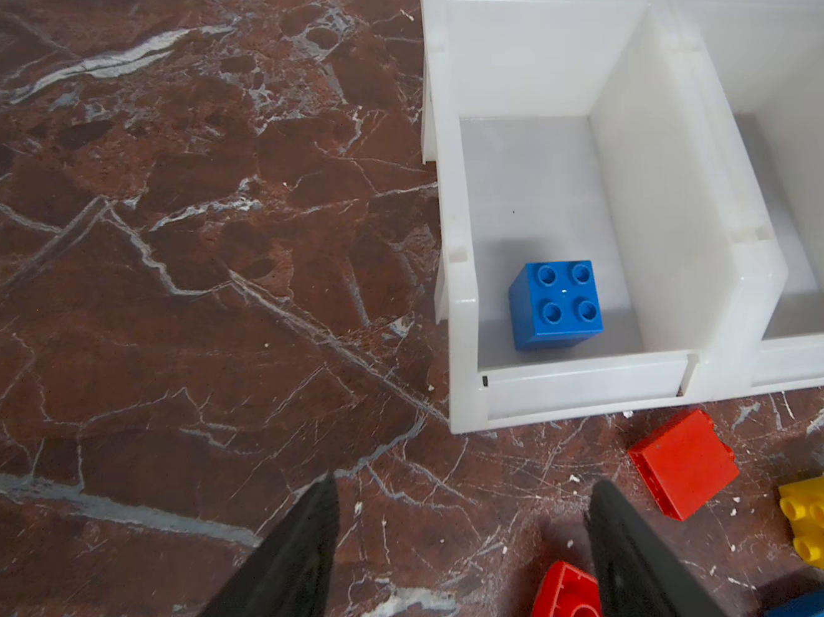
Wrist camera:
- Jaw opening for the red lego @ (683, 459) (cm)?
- Roughly 4.1 cm.
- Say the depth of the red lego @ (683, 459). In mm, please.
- Roughly 198 mm.
